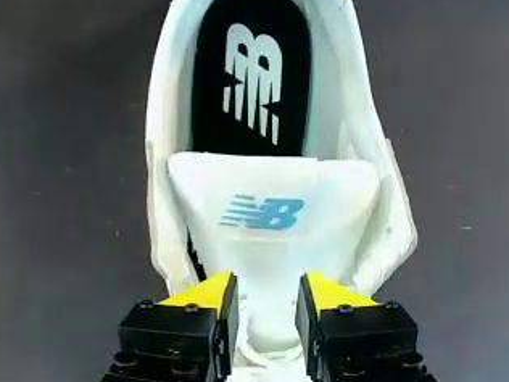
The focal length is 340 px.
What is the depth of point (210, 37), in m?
0.158
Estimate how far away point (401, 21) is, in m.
0.214
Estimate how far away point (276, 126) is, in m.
0.169
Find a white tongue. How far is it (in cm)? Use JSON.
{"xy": [269, 220], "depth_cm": 10.8}
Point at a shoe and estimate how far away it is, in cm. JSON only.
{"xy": [273, 186], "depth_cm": 10.5}
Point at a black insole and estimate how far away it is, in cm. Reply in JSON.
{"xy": [252, 66], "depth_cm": 16.3}
